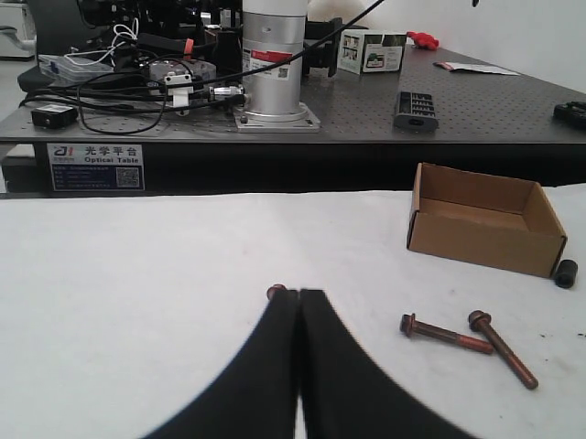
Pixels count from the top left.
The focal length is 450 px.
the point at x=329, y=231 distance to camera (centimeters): 54.4
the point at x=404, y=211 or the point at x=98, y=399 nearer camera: point at x=98, y=399
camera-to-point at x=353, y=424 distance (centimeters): 6.2
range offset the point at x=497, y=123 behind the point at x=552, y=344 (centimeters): 43.2
